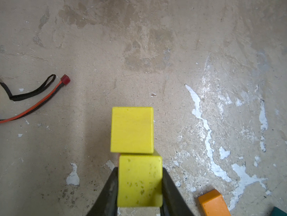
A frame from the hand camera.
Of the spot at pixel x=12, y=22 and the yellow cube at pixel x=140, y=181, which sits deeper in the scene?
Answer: spot at pixel x=12, y=22
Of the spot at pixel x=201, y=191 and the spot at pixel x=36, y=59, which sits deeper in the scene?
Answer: spot at pixel x=36, y=59
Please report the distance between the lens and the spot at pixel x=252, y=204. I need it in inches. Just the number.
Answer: 6.8
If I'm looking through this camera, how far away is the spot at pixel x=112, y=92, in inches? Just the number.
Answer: 7.7
